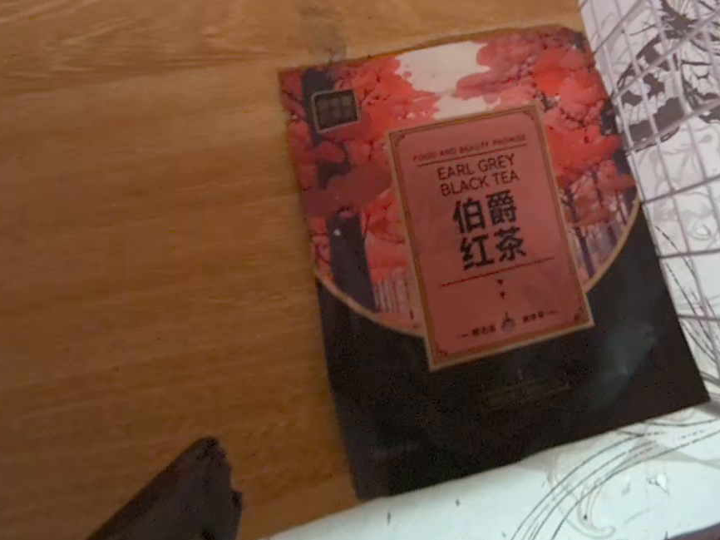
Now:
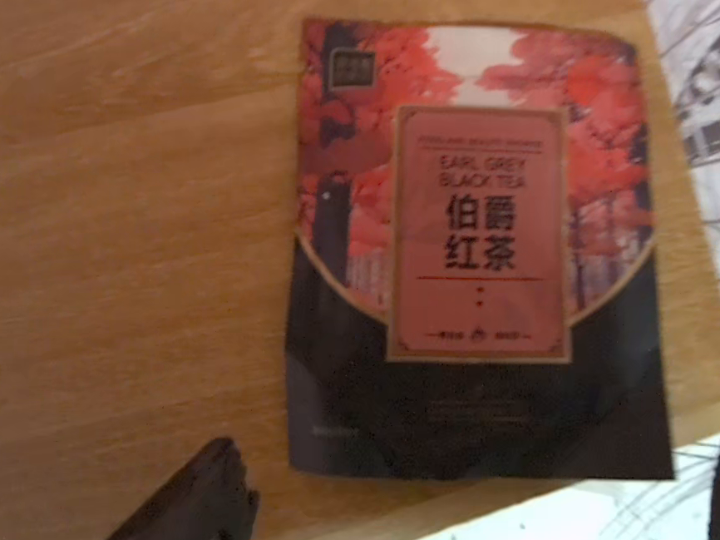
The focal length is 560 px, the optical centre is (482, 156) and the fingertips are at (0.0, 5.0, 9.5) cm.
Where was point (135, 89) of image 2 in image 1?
[85, 58]
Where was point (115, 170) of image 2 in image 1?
[61, 136]
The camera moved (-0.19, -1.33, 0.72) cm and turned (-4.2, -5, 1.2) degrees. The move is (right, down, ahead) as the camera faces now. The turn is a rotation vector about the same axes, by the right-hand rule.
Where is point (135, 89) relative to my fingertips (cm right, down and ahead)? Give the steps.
In image 1: (85, 58)
Lens distortion: small
Corrected for the turn = (85, 58) rotated by (4.2, 5, -1.2) degrees = (147, 29)
Parallax in y = 29 − 89 = -60 px
Pixels from centre = 29 − 156 = -127 px
Depth = (focal length × move down − pixels from centre × move ahead) ÷ parallax = (560 × (-1.33) − (-127) × 0.72) ÷ (-60) = (-744.8 − (-91.44)) ÷ (-60) = -653.36 ÷ (-60) = 10.9 cm
Right of the camera = (x − centre x) × depth ÷ focal length = (135 − 482) × 10.9 ÷ 560 = -6.8 cm
Down from the camera = (y − centre y) × depth ÷ focal length = (89 − 156) × 10.9 ÷ 560 = -1.3 cm
From the fingertips = (right, down, depth) − fingertips = (-6.8, -1.3, 10.9) − (0.0, 5.0, 9.5) = (-6.8, -6.3, 1.4) cm
If I closed now, would that point be between the fingertips? no
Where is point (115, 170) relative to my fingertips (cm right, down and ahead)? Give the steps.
In image 1: (61, 136)
Lens distortion: small
Corrected for the turn = (61, 136) rotated by (4.2, 5, -1.2) degrees = (131, 105)
Parallax in y = 105 − 170 = -65 px
Pixels from centre = 105 − 156 = -51 px
Depth = (focal length × move down − pixels from centre × move ahead) ÷ parallax = (560 × (-1.33) − (-51) × 0.72) ÷ (-65) = (-744.8 − (-36.72)) ÷ (-65) = -708.08 ÷ (-65) = 10.9 cm
Right of the camera = (x − centre x) × depth ÷ focal length = (115 − 482) × 10.9 ÷ 560 = -7.1 cm
Down from the camera = (y − centre y) × depth ÷ focal length = (170 − 156) × 10.9 ÷ 560 = 0.3 cm
From the fingertips = (right, down, depth) − fingertips = (-7.1, 0.3, 10.9) − (0.0, 5.0, 9.5) = (-7.1, -4.7, 1.4) cm
If I closed now, would that point be between the fingertips? no
